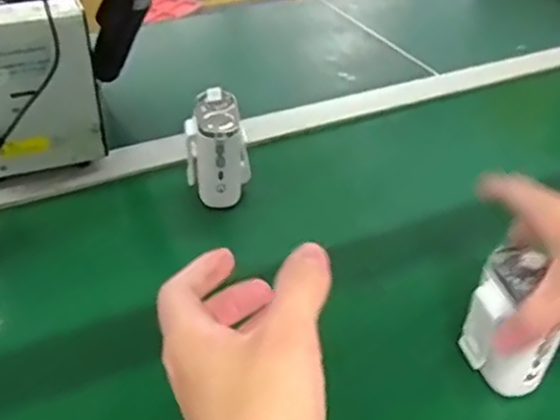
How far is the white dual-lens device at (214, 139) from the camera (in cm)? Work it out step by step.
Opposite edges: (216, 86), (222, 208)
Actual size ≈ 11.1 cm
Size in pixels = √((222 − 216)² + (208 − 86)²) = 122 px
Focal length ≈ 690 px
Depth = focal length × actual size ÷ size in pixels = 690 × 11.1 ÷ 122 = 62.8 cm
